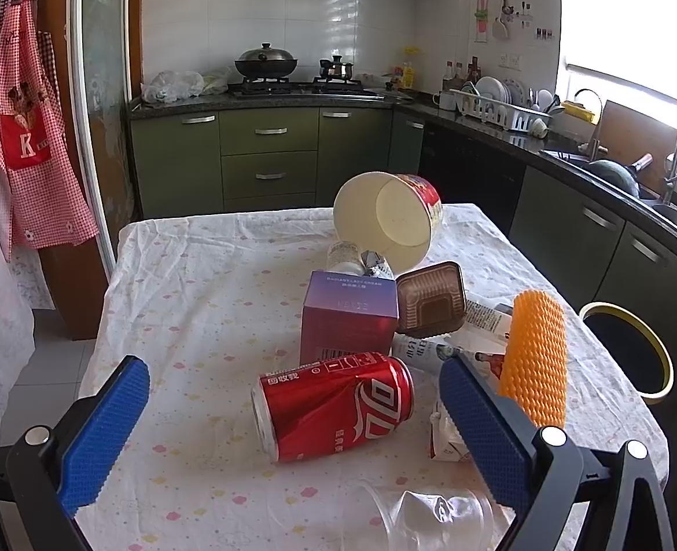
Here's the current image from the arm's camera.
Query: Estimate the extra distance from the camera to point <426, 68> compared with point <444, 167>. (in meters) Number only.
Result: 0.535
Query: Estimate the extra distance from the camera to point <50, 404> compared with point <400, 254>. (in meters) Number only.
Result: 0.439
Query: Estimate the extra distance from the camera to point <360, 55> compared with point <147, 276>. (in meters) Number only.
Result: 1.542
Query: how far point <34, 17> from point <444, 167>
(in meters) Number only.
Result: 1.593
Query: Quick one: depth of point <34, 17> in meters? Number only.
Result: 0.501
